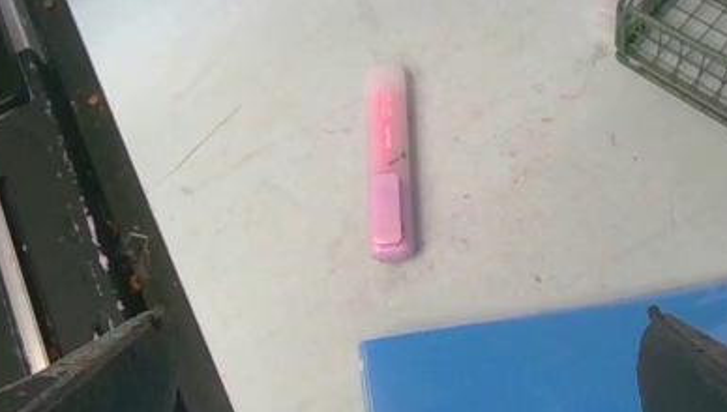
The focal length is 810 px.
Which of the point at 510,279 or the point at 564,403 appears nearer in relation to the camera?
the point at 564,403

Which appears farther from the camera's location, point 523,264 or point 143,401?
point 523,264

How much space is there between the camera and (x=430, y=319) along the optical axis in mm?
409

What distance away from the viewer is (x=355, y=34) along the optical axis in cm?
49.8

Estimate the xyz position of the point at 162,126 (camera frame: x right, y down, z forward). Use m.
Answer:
(-0.121, -0.048, 0.501)

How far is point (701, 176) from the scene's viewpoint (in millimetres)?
410

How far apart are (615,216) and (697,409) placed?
0.309 m

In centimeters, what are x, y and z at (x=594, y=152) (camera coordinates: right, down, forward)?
(12.5, -2.9, 42.9)

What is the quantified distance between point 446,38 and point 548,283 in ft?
0.542

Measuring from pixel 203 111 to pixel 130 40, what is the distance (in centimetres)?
8.3

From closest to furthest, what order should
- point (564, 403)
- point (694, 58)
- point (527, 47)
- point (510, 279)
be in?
point (564, 403), point (510, 279), point (694, 58), point (527, 47)

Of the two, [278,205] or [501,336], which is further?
[278,205]

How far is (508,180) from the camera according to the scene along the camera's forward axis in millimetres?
433

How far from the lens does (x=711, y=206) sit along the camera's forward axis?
0.402m

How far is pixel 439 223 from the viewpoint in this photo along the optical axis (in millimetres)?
431

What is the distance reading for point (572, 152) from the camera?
432 millimetres

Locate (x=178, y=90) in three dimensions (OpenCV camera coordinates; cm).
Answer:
(-11.3, -7.1, 51.0)

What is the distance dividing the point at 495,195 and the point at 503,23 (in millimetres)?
113

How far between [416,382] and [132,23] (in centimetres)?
31.4

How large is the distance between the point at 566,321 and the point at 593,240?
4.8 cm

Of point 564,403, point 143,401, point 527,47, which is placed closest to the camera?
point 143,401

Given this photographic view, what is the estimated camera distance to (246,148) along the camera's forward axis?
48.0cm

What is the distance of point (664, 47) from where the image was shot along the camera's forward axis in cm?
44.4
